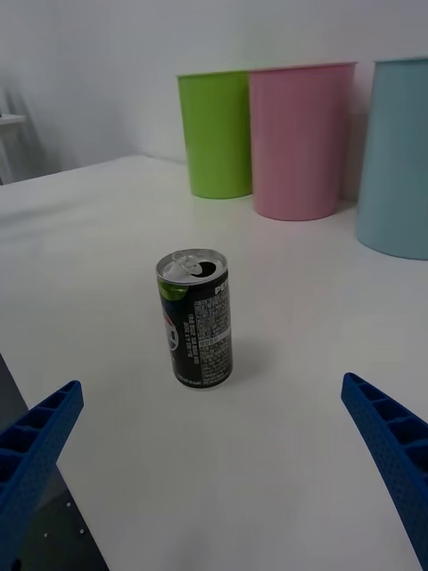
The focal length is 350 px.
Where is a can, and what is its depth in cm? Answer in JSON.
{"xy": [197, 318], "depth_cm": 24.9}
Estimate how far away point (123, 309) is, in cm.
39.5
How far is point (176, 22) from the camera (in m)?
0.782
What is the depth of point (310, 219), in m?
0.583
